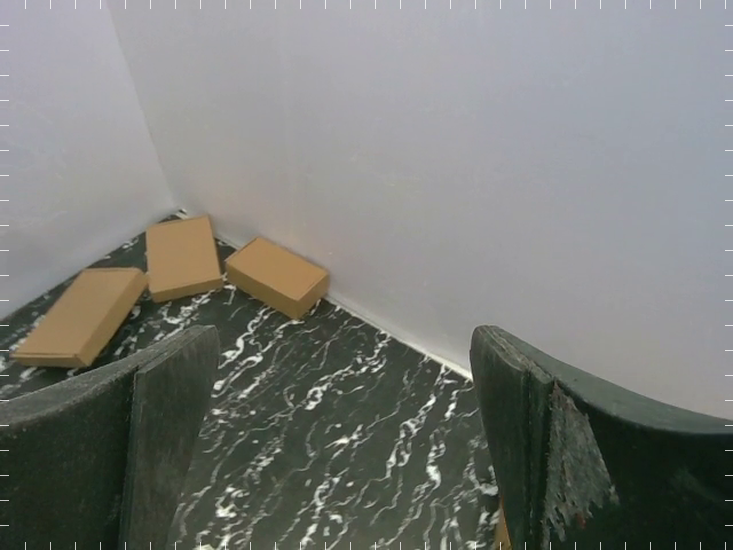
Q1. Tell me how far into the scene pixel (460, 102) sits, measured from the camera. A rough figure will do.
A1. 54 centimeters

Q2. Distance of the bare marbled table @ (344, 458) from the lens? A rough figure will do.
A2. 66 centimeters

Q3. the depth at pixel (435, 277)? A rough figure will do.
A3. 72 centimeters

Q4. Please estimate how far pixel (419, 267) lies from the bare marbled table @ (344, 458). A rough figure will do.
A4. 31 centimeters

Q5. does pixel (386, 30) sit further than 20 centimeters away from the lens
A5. yes

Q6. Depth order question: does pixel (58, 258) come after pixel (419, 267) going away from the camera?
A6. yes

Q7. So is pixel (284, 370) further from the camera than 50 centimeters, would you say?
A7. yes

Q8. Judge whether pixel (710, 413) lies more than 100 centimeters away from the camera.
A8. no

